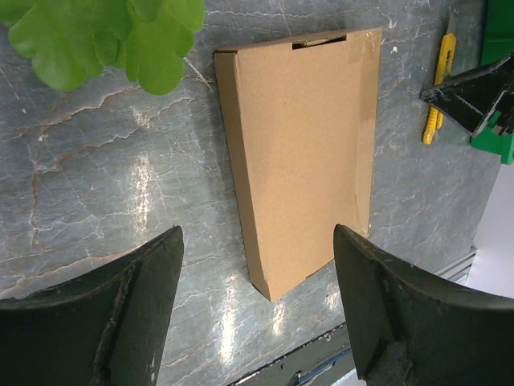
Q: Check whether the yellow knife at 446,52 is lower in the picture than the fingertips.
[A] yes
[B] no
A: B
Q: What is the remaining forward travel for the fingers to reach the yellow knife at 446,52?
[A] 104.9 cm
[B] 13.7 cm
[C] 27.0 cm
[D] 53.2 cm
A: C
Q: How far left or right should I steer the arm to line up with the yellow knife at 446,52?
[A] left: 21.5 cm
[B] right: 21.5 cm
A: B
